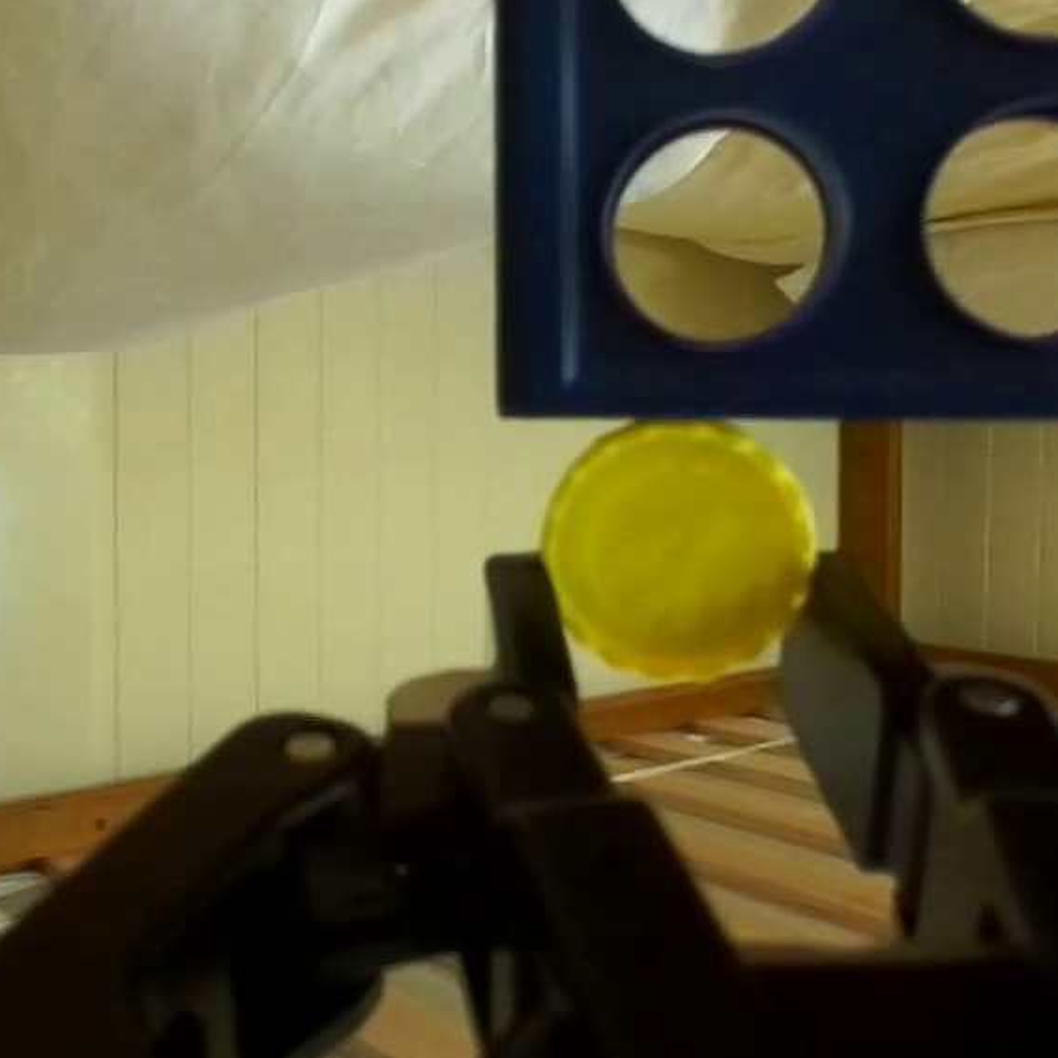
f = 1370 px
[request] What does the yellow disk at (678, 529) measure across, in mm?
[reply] About 32 mm
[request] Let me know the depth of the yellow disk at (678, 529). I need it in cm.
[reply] About 16.0 cm
